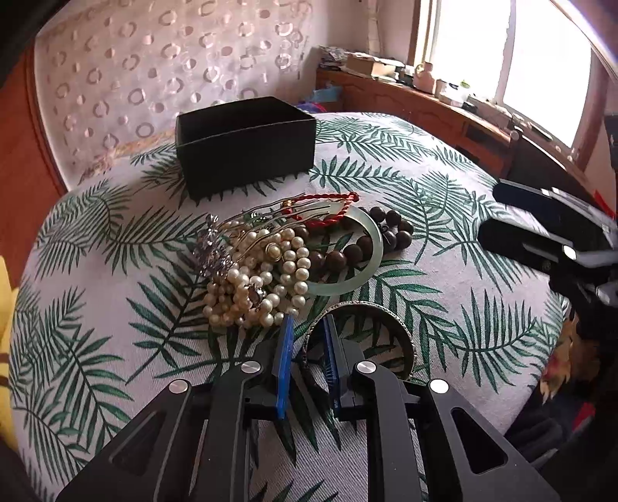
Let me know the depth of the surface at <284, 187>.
Somewhere near 21.3 centimeters.
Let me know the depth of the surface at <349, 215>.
Somewhere near 16.2 centimeters.
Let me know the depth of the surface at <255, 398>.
Somewhere near 6.4 centimeters.
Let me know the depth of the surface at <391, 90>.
Somewhere near 120.0 centimeters.
